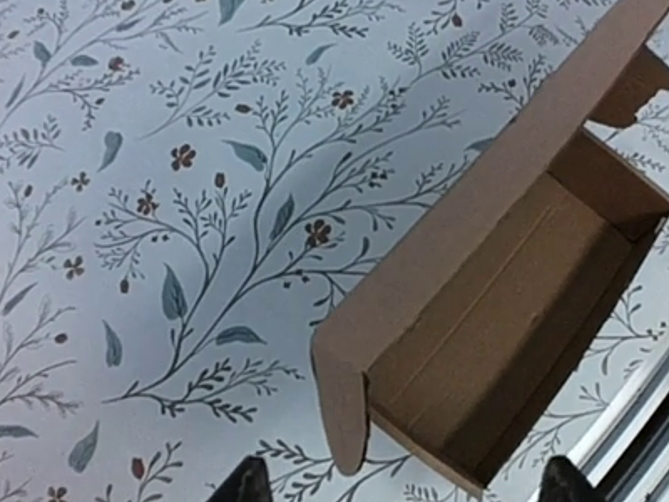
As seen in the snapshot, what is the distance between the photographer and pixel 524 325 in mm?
298

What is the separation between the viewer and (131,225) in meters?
0.324

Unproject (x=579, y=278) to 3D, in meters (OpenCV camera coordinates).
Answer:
(0.139, 0.018, 0.304)

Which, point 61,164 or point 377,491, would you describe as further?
point 61,164

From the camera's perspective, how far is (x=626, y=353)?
0.959 ft

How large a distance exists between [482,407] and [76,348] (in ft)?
0.741

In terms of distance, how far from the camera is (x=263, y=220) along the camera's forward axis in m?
0.323

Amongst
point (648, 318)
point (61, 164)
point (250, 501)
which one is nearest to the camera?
point (250, 501)

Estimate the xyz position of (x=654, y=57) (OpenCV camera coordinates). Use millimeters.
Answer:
(135, -81, 205)

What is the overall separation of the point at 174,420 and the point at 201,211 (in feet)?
0.389

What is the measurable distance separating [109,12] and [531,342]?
0.362m

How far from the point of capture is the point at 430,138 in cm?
33.6

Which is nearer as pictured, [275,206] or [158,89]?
[275,206]

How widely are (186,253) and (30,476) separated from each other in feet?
0.528

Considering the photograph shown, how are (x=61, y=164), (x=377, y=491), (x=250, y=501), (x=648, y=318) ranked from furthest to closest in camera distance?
1. (x=61, y=164)
2. (x=648, y=318)
3. (x=377, y=491)
4. (x=250, y=501)

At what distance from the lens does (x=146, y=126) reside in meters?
0.344

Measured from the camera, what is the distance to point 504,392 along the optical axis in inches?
11.31

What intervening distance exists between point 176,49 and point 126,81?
0.040m

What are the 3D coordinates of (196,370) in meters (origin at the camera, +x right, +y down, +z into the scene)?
(-0.075, 0.065, 0.299)

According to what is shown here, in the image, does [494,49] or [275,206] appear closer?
[275,206]

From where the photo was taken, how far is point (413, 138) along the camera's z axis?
336 mm

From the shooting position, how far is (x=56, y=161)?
0.338 meters

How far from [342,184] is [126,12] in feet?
0.693
